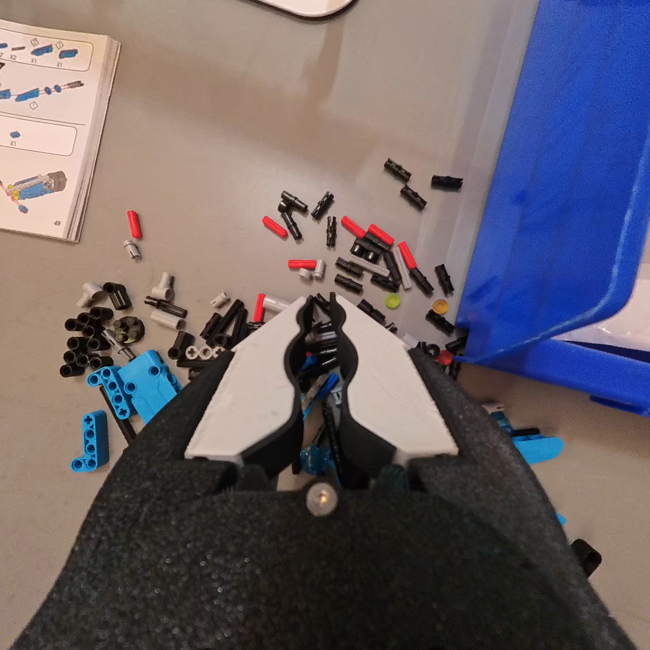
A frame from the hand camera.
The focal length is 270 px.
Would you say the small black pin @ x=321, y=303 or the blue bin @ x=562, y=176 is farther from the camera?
The small black pin is the farther one.
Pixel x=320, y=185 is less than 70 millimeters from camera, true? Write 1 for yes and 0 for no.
0
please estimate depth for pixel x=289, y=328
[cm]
Its depth is about 10.6 centimeters.
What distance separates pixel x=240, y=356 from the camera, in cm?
Roughly 9.2 centimeters from the viewpoint.
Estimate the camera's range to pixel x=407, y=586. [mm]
I'd say 41 millimeters.
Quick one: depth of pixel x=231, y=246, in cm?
It's about 16.0 centimeters away.
